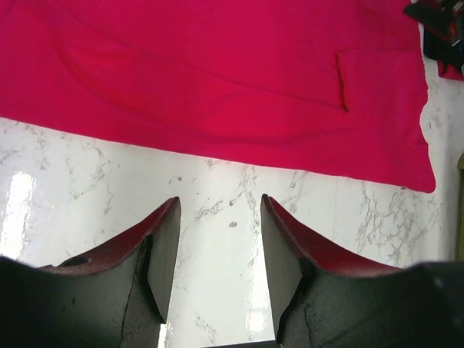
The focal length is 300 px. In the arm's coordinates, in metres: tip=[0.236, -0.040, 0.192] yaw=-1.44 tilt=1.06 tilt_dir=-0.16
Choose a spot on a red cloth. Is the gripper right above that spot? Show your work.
Red cloth: at (283, 73)
Going straight down, the gripper lands at: (141, 200)
Offset right in the image ≈ 0.185 m
Offset up in the image ≈ 0.171 m
Image right, in the arm's axes = (cos(yaw), sin(yaw)) = (cos(-1.44), sin(-1.44)) = (0.130, -0.991)
Image up, in the arm's axes = (-sin(yaw), cos(yaw)) = (0.991, 0.130)
Move = offset right × image right + offset up × image up = 0.185 × (0.130, -0.991) + 0.171 × (0.991, 0.130) = (0.194, -0.161) m
Goal = tip + move = (0.236, -0.040) + (0.194, -0.161) = (0.430, -0.201) m
Distance to move = √(0.194² + (-0.161)²) = 0.252 m
Lined up (within 0.02 m)? 0.252 ≥ 0.02, so no
